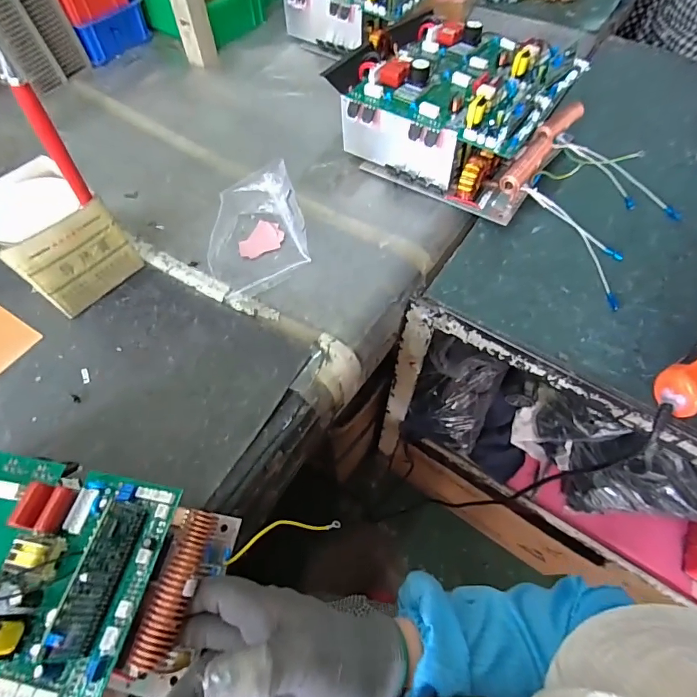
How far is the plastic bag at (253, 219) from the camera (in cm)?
49.7
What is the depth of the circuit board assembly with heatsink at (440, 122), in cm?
59.3
